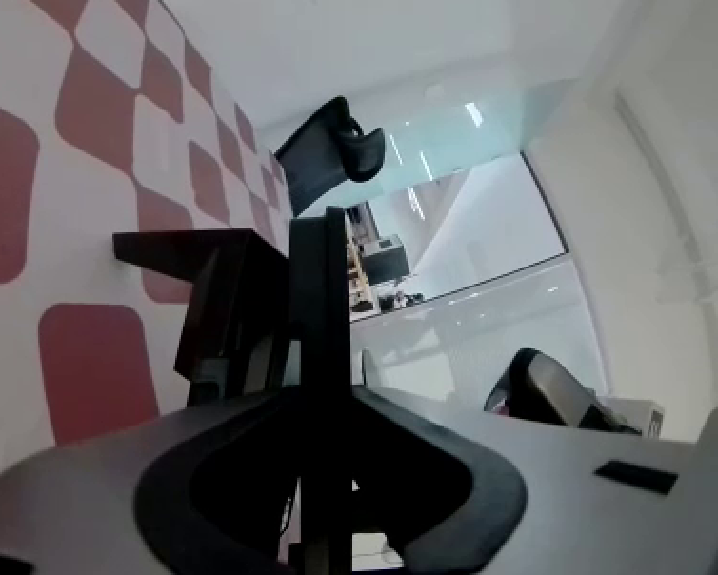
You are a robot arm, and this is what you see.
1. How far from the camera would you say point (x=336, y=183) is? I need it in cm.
I'd estimate 124 centimeters.
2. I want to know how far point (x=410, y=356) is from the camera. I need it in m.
I'd say 2.11 meters.
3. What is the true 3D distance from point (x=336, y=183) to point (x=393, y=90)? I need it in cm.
Approximately 54 centimeters.
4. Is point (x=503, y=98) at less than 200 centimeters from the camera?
yes
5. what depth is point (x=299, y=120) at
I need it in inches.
Roughly 47 inches from the viewpoint.
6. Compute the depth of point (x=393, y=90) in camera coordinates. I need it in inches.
46 inches, roughly.
